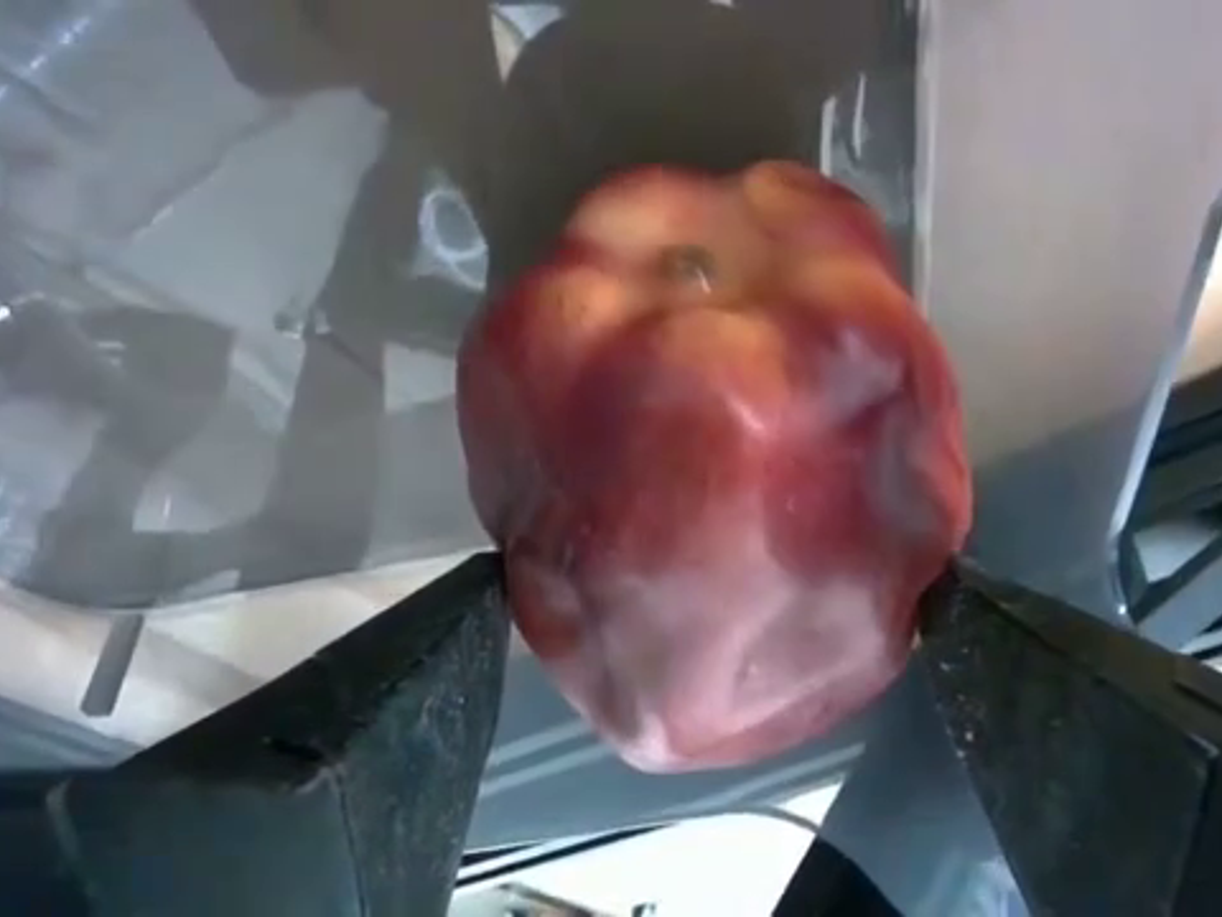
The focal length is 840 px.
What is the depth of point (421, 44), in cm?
9.9
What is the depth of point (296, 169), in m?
0.107
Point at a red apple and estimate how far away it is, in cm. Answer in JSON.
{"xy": [709, 419], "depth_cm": 8.4}
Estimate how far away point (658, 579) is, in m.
0.087
